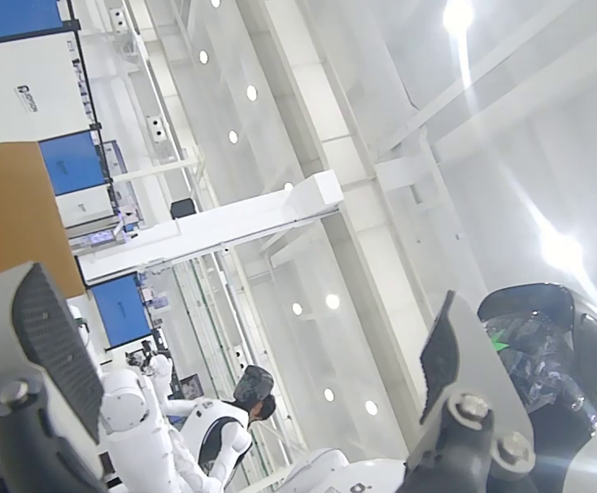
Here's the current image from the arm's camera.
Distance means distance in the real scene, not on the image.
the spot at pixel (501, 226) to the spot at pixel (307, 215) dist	2.4 meters
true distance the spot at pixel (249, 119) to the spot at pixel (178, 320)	3.8 meters
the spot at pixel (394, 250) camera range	5.5 meters
